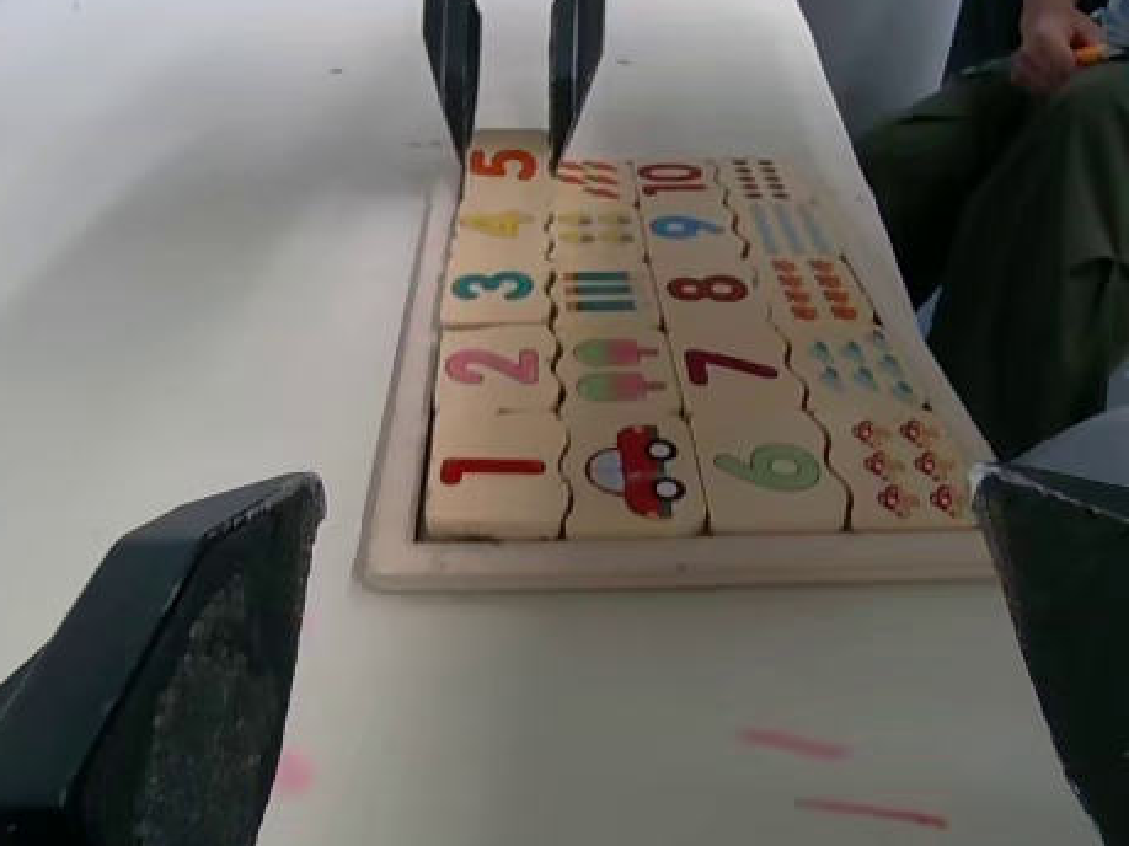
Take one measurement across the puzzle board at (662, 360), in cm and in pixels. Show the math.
True size ≈ 13.0 cm
Edge pixels: (399, 360), (930, 360)
Apparent size = 930 − 399 = 531 px
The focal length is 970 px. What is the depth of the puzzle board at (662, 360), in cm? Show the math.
Distance = focal length × true size / apparent size = 970 × 13.0 / 531 = 23.7 cm
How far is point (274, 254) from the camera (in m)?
0.28
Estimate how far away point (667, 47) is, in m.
0.45
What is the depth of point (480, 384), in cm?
22.4
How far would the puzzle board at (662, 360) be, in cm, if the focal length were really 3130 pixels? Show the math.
Distance = focal length × true size / apparent size = 3130 × 13.0 / 531 = 76.6 cm
